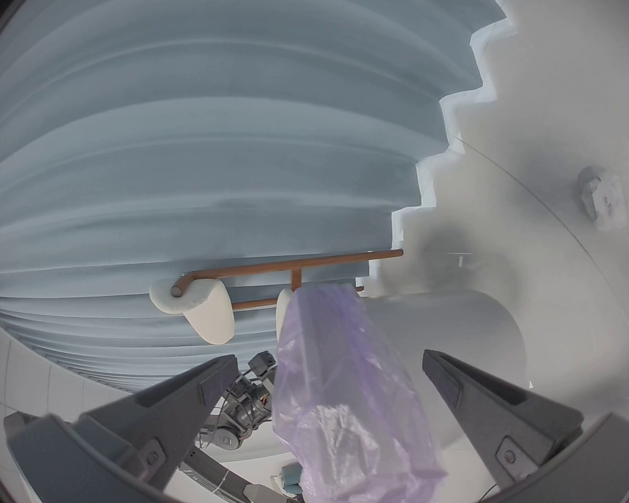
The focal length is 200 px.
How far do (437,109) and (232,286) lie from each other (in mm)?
851

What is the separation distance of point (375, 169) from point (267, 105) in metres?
0.301

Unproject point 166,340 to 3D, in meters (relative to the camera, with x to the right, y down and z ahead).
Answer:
(-0.819, 0.470, 0.906)

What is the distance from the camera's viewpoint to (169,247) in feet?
1.614

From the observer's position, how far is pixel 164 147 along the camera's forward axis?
1.152 feet

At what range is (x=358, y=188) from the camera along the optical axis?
18.32 inches

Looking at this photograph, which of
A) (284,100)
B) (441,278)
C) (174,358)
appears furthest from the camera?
(174,358)

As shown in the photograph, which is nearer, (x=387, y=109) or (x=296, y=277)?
(x=387, y=109)

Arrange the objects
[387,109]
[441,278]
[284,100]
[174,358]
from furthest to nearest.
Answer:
[174,358], [441,278], [387,109], [284,100]

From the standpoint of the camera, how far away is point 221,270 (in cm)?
51.3

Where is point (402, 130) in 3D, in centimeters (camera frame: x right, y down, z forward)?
(19.1, -27.2, 38.4)

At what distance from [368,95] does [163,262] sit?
65.5cm

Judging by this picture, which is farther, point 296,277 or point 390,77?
point 296,277

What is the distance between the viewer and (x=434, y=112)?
408 millimetres

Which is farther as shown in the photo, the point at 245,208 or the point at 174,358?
the point at 174,358

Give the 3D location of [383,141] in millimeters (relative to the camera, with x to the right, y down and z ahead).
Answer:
(165, -271, 440)

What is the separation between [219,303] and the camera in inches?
24.86

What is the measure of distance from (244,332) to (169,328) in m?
0.375

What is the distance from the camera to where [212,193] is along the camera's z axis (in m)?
0.383

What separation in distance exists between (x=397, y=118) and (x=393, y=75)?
13.4 centimetres

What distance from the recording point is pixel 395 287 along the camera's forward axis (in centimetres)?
72.8

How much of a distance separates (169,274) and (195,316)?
0.697ft

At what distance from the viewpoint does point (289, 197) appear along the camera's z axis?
43.2 centimetres
